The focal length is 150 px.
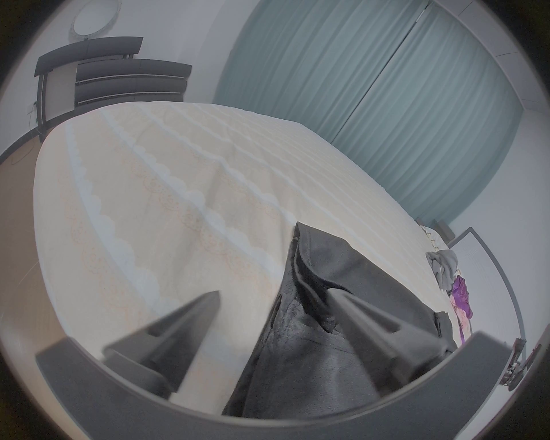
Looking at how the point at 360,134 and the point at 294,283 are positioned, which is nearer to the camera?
the point at 294,283

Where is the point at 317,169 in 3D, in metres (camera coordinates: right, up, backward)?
(0.116, 0.138, -0.381)

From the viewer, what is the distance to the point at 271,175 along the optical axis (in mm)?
233

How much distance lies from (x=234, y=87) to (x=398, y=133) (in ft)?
6.186

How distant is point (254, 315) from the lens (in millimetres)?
95

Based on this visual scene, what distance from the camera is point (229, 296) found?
0.096 meters

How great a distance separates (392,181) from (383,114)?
0.666 metres

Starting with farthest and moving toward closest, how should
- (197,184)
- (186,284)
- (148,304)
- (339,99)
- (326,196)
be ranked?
(339,99) > (326,196) > (197,184) > (186,284) > (148,304)

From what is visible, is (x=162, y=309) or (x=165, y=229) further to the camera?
(x=165, y=229)

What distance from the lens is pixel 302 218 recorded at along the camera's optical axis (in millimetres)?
198

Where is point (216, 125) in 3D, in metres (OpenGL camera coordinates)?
(-0.127, 0.207, -0.278)

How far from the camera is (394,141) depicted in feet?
3.466

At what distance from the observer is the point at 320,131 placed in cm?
132.4

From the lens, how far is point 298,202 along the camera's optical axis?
0.219 metres

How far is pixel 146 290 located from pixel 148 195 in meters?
0.084

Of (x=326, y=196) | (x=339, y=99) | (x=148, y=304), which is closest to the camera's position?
(x=148, y=304)

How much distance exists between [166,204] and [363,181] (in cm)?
79.9

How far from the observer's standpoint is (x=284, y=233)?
16.3 centimetres

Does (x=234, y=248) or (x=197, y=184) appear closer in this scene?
(x=234, y=248)

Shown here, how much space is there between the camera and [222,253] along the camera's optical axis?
11.5cm

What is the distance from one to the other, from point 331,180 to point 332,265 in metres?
0.289

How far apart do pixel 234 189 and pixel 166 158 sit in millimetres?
95

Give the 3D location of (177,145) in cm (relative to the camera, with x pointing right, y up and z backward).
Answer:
(-13.6, 10.6, -17.3)
